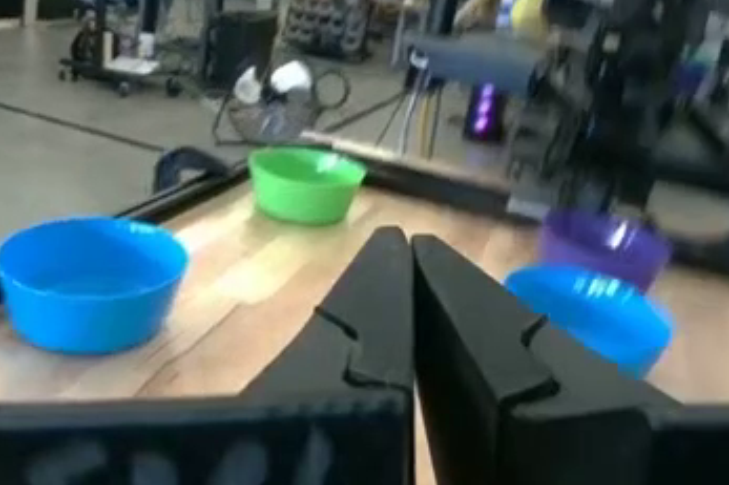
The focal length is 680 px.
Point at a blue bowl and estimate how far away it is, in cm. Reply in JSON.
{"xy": [89, 271], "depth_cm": 41.1}
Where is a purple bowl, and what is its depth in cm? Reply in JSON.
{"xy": [597, 242], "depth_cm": 51.3}
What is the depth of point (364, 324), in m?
0.073
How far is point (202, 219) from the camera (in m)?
0.499
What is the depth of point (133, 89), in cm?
338.1
